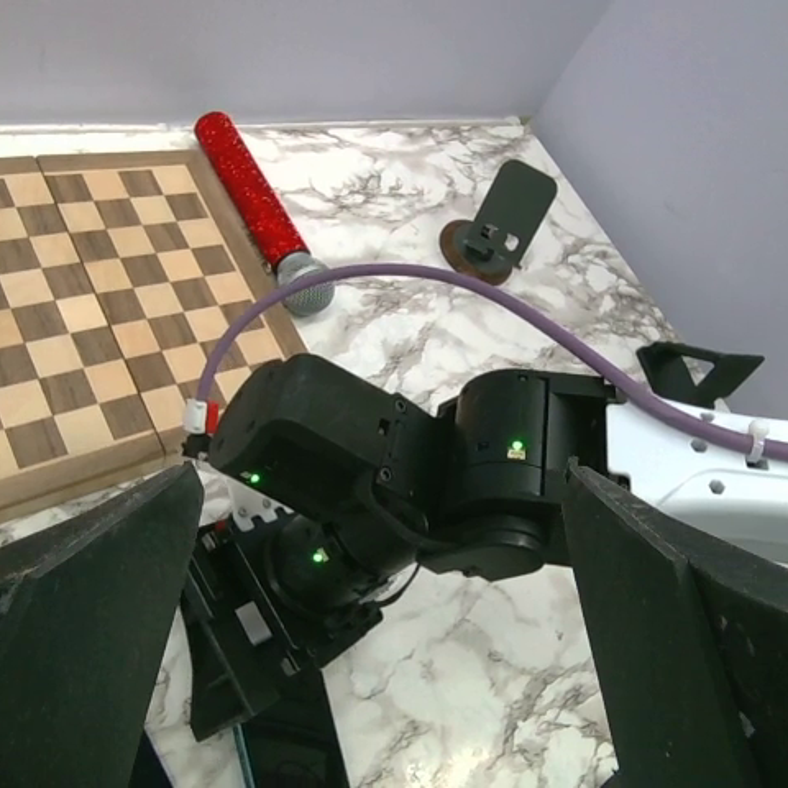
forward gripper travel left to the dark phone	0.5 inches
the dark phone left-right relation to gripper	Left
